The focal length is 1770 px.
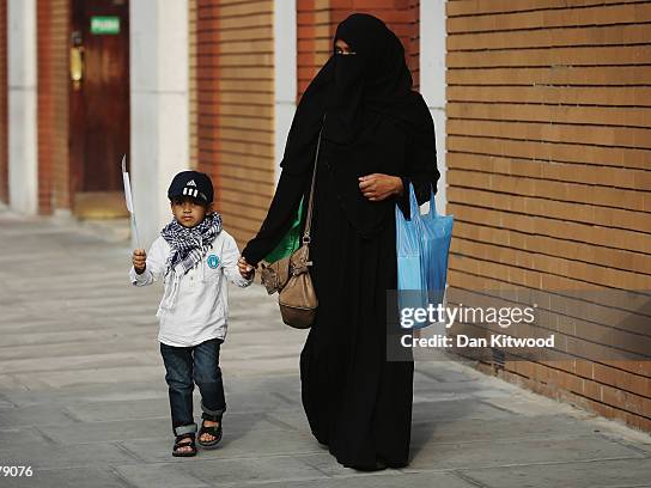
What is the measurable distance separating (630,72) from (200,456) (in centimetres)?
273

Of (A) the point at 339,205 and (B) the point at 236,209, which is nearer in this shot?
(A) the point at 339,205

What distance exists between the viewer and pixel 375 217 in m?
7.48

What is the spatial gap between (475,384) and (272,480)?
2.61 metres

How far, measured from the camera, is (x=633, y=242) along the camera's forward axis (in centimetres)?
843

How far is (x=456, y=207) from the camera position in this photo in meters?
10.5

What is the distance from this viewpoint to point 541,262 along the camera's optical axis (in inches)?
371

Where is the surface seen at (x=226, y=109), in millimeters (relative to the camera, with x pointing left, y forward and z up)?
(871, 15591, 1188)

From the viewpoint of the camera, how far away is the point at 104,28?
21399 millimetres

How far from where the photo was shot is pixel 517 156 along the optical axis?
9.67m

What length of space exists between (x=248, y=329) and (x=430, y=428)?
370 centimetres

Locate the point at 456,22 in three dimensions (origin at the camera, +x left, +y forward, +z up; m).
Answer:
(-0.78, 10.46, 1.31)

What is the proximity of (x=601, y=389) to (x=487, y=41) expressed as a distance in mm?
2295

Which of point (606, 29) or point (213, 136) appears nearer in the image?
point (606, 29)

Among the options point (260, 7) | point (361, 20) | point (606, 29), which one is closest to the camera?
point (361, 20)

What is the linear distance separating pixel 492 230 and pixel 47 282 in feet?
19.8

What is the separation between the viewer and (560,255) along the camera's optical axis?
362 inches

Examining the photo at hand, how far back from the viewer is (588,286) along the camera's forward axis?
8.92 meters

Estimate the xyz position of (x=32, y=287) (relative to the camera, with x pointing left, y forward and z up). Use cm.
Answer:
(244, 1474, -36)

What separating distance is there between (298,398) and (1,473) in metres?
2.18

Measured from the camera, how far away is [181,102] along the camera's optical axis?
1665 cm

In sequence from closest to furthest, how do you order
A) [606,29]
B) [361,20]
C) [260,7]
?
1. [361,20]
2. [606,29]
3. [260,7]

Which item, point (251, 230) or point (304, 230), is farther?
point (251, 230)
